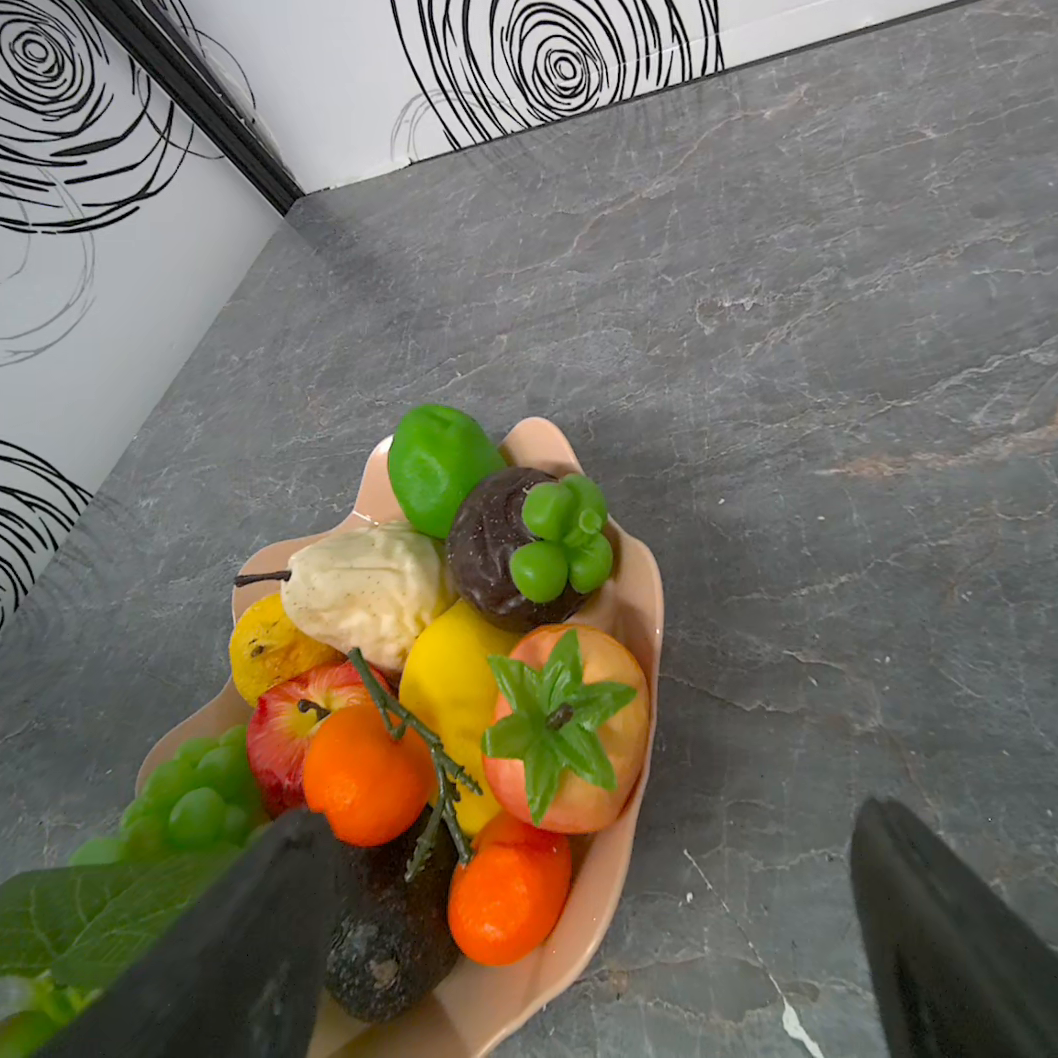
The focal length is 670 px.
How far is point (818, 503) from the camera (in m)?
0.295
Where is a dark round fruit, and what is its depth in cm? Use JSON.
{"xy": [488, 526], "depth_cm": 24.7}
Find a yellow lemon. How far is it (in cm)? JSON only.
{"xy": [448, 689], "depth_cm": 25.0}
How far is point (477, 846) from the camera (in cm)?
21.9
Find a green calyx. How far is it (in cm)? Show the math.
Position in the image: (548, 735)
Opposite edges: (485, 753), (630, 686)
Size in the image = √((630 − 485)² + (753 − 686)²) = 160 px
Actual size ≈ 4.4 cm
Distance = focal length × actual size / size in the image = 670 × 4.4 / 160 = 18.4 cm
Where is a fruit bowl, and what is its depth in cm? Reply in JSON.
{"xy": [482, 1001], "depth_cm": 21.2}
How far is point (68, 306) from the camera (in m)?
0.680
